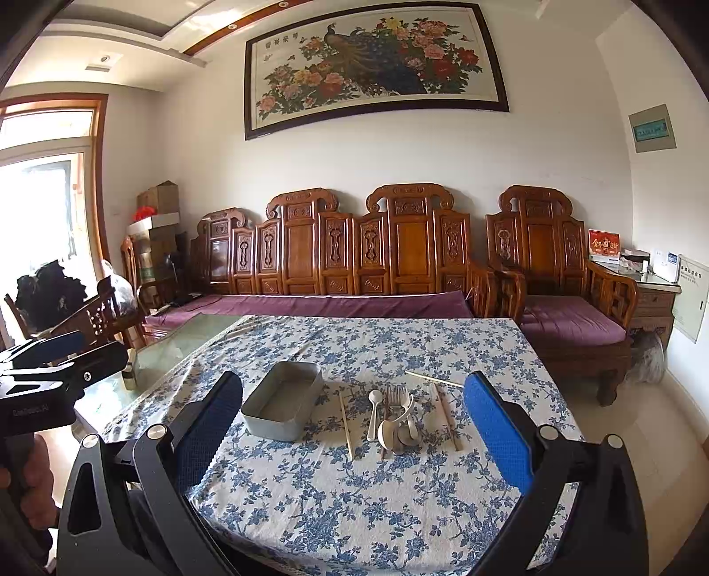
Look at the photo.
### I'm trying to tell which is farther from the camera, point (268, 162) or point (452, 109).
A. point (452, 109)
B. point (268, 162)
B.

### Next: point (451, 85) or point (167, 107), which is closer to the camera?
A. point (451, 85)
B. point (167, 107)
A.

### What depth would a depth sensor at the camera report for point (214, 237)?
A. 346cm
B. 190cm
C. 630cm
B.

